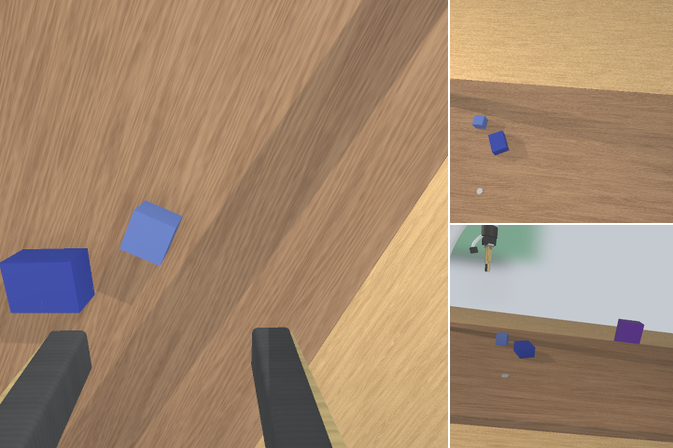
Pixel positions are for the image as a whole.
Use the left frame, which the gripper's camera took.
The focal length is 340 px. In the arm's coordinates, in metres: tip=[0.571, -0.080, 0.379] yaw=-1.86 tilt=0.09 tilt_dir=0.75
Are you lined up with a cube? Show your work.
Cube: at (150, 233)
Spot straight below the gripper: (222, 171)
Offset right in the image ≈ -0.077 m
Offset up in the image ≈ -0.059 m
Image right, in the arm's axes = (cos(yaw), sin(yaw)) = (cos(-1.86), sin(-1.86)) = (-0.285, -0.958)
Image up, in the arm's axes = (-sin(yaw), cos(yaw)) = (0.958, -0.285)
Move = offset right × image right + offset up × image up = -0.077 × (-0.285, -0.958) + (-0.059) × (0.958, -0.285) = (-0.035, 0.091) m
Goal = tip + move = (0.571, -0.080) + (-0.035, 0.091) = (0.536, 0.011) m
Length of the move = √((-0.035)² + 0.091²) = 0.097 m
Lined up (within 0.02 m)? 0.097 ≥ 0.02, so no
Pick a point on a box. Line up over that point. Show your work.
Box: at (48, 280)
Spot straight below the gripper: (222, 171)
Offset right in the image ≈ -0.205 m
Offset up in the image ≈ -0.121 m
Image right, in the arm's axes = (cos(yaw), sin(yaw)) = (cos(-1.86), sin(-1.86)) = (-0.285, -0.958)
Image up, in the arm's axes = (-sin(yaw), cos(yaw)) = (0.958, -0.285)
Move = offset right × image right + offset up × image up = -0.205 × (-0.285, -0.958) + (-0.121) × (0.958, -0.285) = (-0.057, 0.231) m
Goal = tip + move = (0.571, -0.080) + (-0.057, 0.231) = (0.514, 0.151) m
Length of the move = √((-0.057)² + 0.231²) = 0.238 m
Lined up to begin with (within 0.02 m)? 0.238 ≥ 0.02, so no
